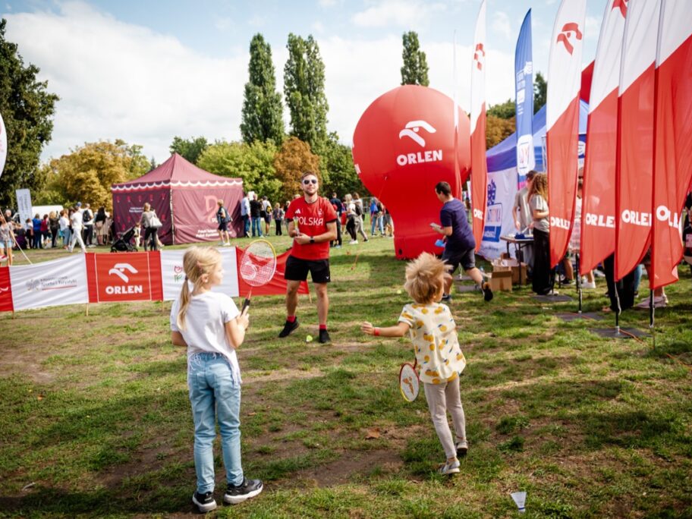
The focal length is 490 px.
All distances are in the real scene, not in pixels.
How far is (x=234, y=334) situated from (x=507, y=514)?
203 cm

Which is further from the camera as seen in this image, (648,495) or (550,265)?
(550,265)

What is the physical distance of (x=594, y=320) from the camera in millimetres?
7137

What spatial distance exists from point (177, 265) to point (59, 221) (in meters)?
20.1

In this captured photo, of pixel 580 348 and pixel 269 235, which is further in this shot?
pixel 269 235

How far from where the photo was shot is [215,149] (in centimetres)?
5228

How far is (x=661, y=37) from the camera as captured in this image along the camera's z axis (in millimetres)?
4973

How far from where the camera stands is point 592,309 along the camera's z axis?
25.8ft

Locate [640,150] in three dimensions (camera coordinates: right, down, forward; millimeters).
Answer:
(3369, -1248, 5600)

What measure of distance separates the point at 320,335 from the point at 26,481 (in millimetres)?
3800

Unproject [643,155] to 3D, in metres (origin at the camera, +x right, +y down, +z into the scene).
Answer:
(3.39, -1.19, 5.58)

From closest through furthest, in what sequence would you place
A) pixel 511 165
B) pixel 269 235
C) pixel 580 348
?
pixel 580 348, pixel 511 165, pixel 269 235

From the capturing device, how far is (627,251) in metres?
5.84

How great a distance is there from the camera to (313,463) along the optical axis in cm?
379

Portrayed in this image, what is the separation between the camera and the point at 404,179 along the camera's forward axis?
482 inches

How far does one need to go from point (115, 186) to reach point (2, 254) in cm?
614

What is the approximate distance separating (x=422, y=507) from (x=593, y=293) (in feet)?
23.8

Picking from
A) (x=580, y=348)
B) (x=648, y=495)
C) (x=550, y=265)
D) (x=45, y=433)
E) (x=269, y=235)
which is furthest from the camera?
(x=269, y=235)

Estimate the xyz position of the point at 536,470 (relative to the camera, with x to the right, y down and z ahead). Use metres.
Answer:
(1.35, 1.49, 3.47)

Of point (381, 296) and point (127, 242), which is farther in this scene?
point (127, 242)

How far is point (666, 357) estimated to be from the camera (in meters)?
5.43

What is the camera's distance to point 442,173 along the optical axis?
39.6 feet

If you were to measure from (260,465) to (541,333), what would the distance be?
447cm
